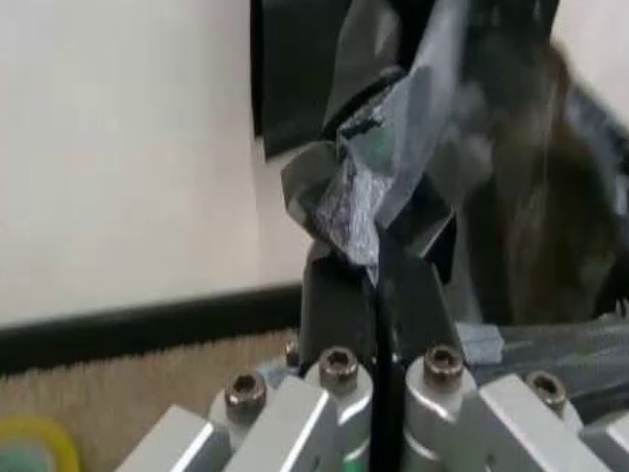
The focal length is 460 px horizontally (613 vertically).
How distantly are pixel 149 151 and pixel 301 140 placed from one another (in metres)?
0.142

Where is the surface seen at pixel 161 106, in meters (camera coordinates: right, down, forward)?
(-0.136, -0.086, 0.412)

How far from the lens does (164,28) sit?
1.264 ft

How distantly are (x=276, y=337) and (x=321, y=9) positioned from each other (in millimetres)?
296

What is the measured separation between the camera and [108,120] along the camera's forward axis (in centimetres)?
40.4

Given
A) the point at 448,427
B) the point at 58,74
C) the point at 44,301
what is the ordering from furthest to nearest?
the point at 44,301 > the point at 58,74 > the point at 448,427

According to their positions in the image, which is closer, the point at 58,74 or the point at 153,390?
the point at 58,74

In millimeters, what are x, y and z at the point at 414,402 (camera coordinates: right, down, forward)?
(19, 24, 86)

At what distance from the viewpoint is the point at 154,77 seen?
400 millimetres

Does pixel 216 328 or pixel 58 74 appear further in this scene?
pixel 216 328

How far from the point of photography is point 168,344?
1.705 feet

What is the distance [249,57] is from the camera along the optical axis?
0.417 metres

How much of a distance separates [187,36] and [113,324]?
0.799ft

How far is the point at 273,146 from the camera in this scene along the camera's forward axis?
15.93 inches

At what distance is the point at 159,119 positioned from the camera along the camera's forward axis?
1.366 feet

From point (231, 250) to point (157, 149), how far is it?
0.387ft

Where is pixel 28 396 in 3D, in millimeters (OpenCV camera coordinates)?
(-289, 122, 463)

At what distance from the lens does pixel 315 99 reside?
412 millimetres

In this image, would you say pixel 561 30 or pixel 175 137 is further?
pixel 561 30

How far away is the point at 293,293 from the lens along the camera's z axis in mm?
551

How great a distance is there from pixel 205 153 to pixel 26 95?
150mm

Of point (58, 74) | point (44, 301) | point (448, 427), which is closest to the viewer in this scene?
point (448, 427)

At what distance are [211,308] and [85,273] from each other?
132 millimetres
